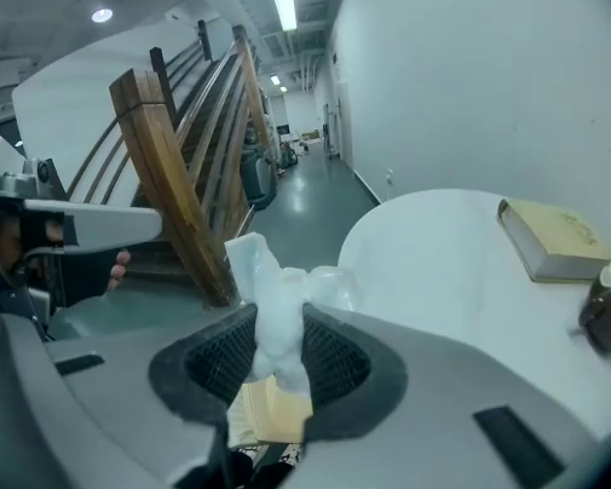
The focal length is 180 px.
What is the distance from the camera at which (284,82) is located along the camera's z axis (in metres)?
2.954

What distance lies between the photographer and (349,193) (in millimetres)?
2101

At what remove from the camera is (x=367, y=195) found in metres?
1.991

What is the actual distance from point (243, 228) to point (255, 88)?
1759 millimetres

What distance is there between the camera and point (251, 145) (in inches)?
66.91

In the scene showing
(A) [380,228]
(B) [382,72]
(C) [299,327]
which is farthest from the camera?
(B) [382,72]

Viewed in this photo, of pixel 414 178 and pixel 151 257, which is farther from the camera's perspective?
pixel 151 257

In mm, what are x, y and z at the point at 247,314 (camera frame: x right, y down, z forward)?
(-30, 38, 94)

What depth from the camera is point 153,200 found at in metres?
0.605

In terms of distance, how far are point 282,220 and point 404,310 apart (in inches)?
65.54

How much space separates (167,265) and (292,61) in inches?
166.07

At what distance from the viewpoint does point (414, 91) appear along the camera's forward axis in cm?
69.9

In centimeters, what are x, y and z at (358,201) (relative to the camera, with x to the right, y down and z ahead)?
(57.7, -44.8, 190.4)

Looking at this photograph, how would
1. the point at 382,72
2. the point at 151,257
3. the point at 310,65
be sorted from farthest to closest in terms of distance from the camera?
the point at 310,65 → the point at 151,257 → the point at 382,72

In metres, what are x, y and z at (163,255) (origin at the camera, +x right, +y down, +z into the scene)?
(-1.185, 0.134, 1.284)

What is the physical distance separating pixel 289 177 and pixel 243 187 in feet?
3.841

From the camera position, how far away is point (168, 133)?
0.528m

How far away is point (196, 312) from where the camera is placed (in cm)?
102.9

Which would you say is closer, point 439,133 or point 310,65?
point 439,133

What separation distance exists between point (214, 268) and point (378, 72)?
68.32 inches

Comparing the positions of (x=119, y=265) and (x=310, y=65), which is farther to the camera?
(x=310, y=65)

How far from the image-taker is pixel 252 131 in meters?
2.025

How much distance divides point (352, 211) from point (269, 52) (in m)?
3.230
